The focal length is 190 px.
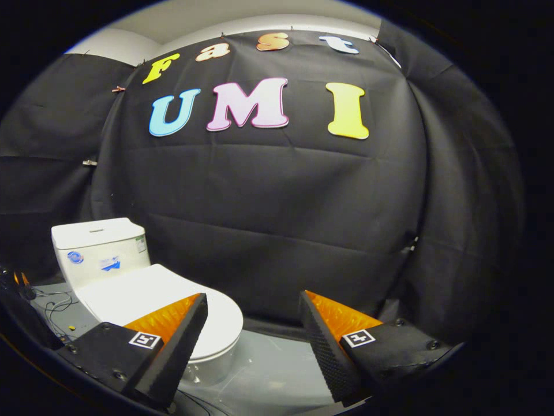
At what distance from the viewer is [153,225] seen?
829mm

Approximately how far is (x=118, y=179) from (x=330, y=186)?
4.108 feet

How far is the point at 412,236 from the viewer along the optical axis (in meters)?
0.585

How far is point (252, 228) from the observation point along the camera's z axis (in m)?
0.714

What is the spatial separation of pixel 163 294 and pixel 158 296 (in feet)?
0.048

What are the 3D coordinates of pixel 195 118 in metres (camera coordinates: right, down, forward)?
(-0.378, -0.503, 0.760)

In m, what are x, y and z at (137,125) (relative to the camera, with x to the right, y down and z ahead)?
(-0.867, -0.630, 0.859)

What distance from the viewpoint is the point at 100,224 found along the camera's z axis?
50.1 cm

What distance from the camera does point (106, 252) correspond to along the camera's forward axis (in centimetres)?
41.1

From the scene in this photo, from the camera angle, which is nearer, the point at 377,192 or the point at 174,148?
the point at 377,192

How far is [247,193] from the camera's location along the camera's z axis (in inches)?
28.07

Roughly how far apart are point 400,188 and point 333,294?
0.524 m

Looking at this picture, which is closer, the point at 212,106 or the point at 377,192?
the point at 377,192

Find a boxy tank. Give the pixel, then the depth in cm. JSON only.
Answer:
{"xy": [97, 246], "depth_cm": 38.3}

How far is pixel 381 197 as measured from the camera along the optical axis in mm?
605

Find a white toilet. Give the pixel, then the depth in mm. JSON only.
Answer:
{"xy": [112, 272], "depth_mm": 417}

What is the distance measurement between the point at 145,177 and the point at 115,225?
1.353 ft

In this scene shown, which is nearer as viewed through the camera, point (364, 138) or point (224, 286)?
point (364, 138)

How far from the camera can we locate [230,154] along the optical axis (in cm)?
72.5
